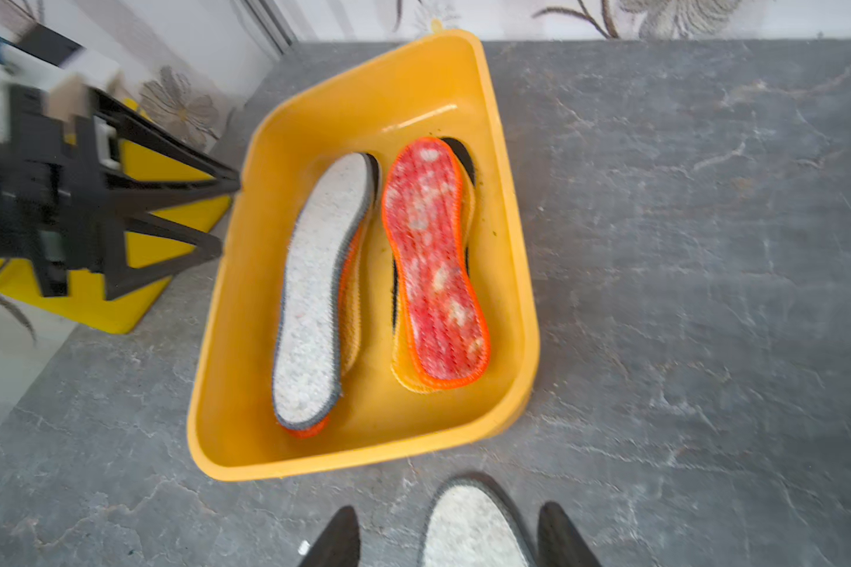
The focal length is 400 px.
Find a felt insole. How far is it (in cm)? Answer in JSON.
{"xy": [306, 359], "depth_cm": 30.2}
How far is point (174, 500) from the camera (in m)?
0.342
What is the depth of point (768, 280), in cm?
24.9
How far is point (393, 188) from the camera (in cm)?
35.9
